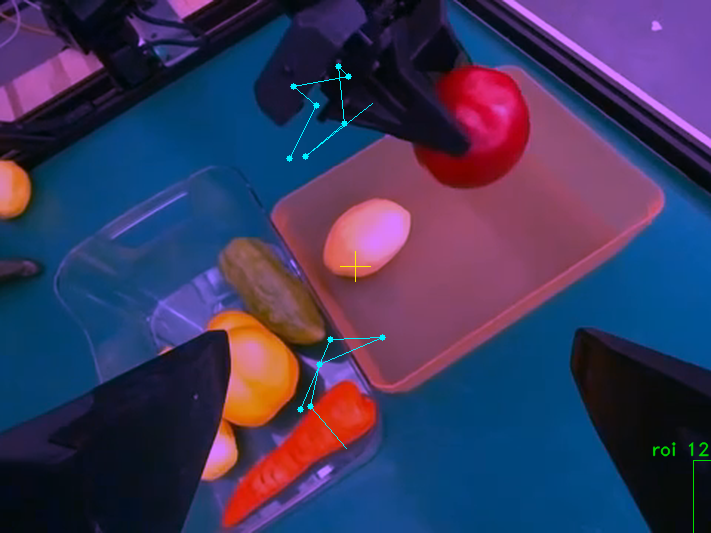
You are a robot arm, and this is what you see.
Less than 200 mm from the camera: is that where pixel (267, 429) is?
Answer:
nope
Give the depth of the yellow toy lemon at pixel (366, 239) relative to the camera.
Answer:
393 mm
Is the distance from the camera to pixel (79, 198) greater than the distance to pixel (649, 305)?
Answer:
yep
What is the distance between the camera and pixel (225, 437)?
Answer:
360 mm
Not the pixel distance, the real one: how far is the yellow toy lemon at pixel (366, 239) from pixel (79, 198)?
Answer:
367 mm
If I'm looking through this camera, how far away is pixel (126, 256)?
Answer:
406 mm
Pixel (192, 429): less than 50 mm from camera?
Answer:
nope
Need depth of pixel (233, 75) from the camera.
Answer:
587 mm
